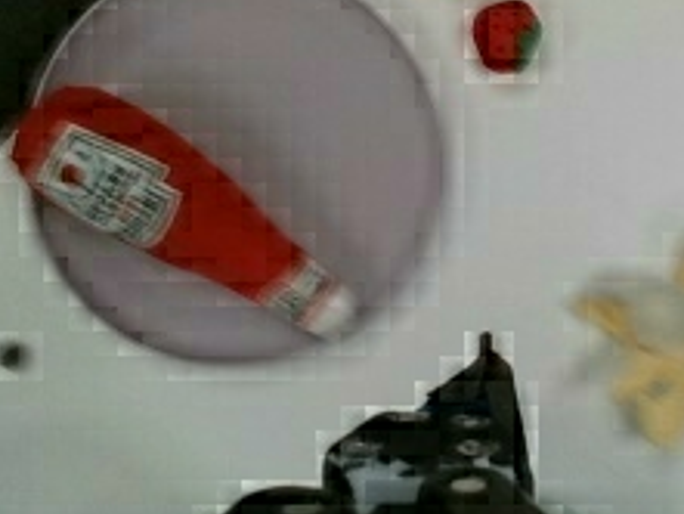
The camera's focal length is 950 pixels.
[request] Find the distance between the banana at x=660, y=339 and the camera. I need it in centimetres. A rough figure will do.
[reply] about 59 centimetres
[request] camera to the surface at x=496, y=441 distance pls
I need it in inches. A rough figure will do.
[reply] about 5 inches
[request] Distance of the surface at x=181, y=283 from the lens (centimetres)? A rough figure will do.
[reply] about 62 centimetres
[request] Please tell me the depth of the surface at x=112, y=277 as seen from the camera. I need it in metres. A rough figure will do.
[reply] about 0.62 metres
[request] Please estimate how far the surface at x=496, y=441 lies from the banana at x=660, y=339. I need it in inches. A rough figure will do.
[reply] about 20 inches
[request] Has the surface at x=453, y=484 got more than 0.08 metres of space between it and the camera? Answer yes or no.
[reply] yes
